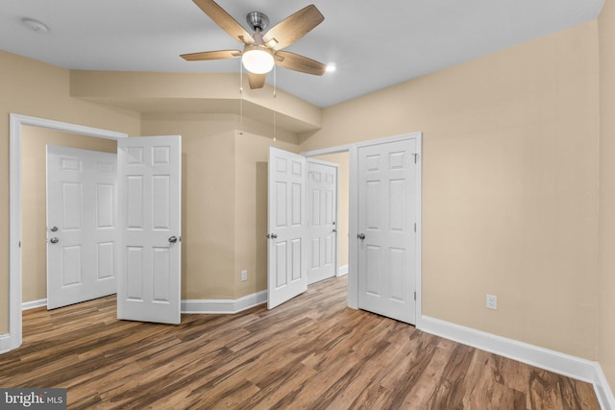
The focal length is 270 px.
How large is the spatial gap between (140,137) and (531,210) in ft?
12.6

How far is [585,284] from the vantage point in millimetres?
1990

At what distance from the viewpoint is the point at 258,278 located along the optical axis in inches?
139

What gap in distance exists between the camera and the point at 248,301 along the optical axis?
3.36 metres

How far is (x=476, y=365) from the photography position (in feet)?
7.16

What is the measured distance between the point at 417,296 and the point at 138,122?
377 cm

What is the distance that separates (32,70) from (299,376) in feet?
11.8

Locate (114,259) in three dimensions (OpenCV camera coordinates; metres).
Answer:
(-2.77, 0.79, 3.88)

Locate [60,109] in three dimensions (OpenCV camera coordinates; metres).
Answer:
(-2.45, -0.94, 2.67)

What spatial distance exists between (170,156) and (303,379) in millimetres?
2526

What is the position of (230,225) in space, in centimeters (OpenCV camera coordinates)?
(-94, 24, 326)

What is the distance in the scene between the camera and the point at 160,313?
294 centimetres

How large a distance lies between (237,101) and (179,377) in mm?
2603

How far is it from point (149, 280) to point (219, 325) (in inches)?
36.8

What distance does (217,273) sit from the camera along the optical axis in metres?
3.25

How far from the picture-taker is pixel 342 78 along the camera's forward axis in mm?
2900

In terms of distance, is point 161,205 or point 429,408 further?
point 161,205

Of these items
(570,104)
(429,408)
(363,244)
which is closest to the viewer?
(429,408)

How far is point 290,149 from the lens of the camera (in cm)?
400

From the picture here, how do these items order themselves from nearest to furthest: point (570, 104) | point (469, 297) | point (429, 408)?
point (429, 408) < point (570, 104) < point (469, 297)

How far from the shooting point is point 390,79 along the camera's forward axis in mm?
2908

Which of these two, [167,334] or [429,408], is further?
[167,334]

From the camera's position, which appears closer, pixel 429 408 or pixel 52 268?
pixel 429 408
